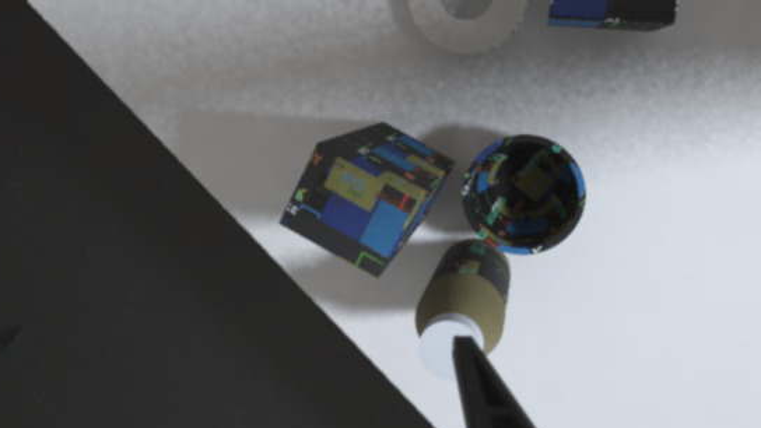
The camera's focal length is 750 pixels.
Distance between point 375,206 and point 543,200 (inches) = 6.7
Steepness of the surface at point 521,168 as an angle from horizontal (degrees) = 0
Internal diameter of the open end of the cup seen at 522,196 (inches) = 2.4
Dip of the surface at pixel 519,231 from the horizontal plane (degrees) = 78
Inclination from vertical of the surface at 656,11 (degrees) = 90
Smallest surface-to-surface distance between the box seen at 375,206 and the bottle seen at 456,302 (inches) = 1.0
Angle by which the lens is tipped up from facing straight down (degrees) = 15
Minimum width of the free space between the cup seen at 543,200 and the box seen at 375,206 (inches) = 0.4
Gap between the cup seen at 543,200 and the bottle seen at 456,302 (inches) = 0.4
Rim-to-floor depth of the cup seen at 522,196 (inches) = 2.2
